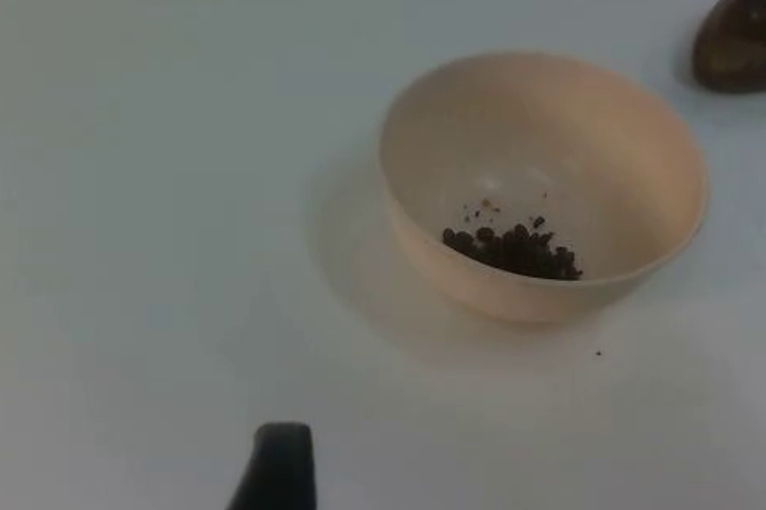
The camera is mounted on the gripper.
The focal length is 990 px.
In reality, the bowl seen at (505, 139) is 14 centimetres wide.
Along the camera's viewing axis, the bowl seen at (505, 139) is 52 centimetres out.
